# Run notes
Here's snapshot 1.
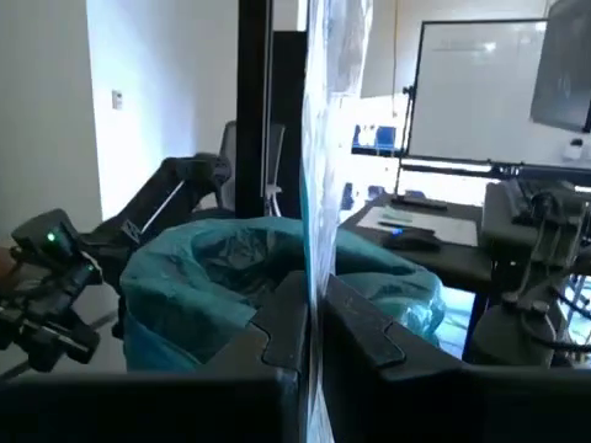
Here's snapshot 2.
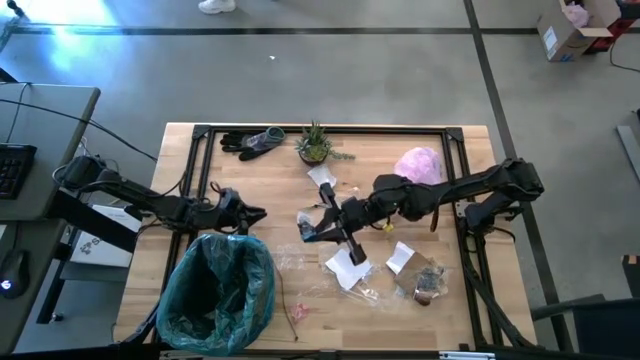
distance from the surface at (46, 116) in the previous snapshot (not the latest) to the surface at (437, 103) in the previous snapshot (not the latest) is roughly 2.5 m
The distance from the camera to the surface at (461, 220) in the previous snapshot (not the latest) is 1.1 m.
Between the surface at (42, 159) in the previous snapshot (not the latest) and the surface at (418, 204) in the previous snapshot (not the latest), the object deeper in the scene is the surface at (42, 159) in the previous snapshot (not the latest).
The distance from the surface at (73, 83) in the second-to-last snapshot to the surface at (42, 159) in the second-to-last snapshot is 0.6 m.
